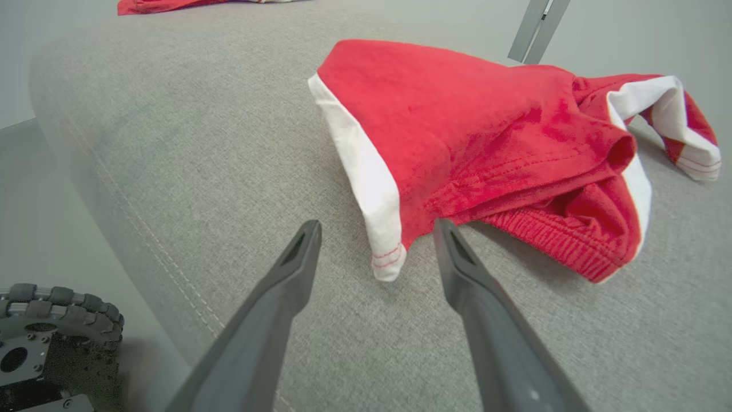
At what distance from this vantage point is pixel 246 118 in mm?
231

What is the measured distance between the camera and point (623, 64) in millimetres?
549

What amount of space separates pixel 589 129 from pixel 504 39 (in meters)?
0.665

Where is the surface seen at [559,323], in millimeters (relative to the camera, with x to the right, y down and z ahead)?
(97, 58, 139)

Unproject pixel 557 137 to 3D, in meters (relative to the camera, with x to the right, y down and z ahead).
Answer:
(0.104, -0.037, 0.151)

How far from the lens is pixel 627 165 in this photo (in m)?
0.138

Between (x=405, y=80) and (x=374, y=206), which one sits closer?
(x=374, y=206)

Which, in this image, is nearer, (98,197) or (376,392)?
(376,392)

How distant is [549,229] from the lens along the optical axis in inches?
5.57

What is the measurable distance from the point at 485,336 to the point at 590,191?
0.116 metres

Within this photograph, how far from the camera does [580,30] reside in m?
0.565

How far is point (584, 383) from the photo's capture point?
0.124m

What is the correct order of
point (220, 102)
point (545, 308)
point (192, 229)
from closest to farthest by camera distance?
point (545, 308) < point (192, 229) < point (220, 102)

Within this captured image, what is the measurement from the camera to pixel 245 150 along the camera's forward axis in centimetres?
20.9

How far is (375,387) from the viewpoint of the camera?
0.414ft

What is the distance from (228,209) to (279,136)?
2.76 inches

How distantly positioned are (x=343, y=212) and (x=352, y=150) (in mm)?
55

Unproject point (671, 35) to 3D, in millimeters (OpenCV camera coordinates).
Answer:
(565, -316, 479)

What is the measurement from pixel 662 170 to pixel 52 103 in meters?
0.572

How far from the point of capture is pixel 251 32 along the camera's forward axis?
1.119 ft

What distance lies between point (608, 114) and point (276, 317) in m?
0.214

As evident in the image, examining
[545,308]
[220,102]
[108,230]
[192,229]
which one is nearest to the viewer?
[545,308]

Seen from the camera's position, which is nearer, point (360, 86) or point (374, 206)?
point (374, 206)
